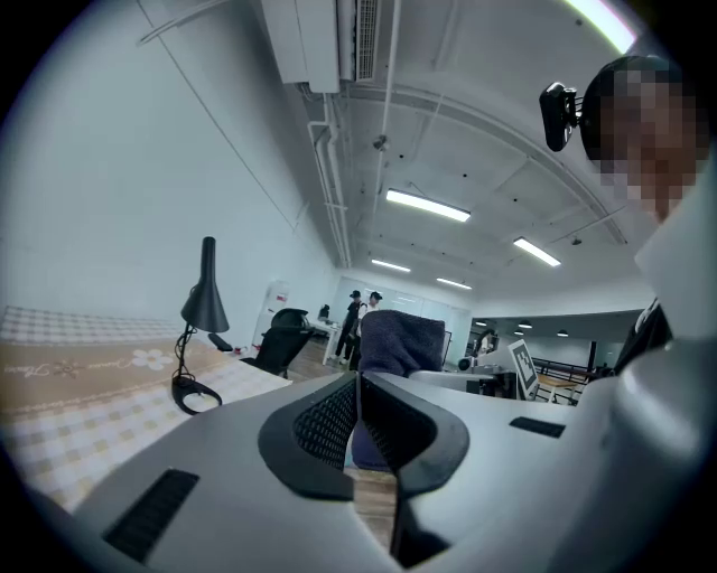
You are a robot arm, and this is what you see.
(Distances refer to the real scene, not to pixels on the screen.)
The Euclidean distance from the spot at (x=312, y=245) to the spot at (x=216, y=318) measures 3.1 m.
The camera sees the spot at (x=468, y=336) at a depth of 4.6 m.
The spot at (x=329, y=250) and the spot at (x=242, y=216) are 3.2 m apart.
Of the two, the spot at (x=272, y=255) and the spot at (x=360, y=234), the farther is the spot at (x=360, y=234).
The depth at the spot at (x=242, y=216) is 1.3 m.
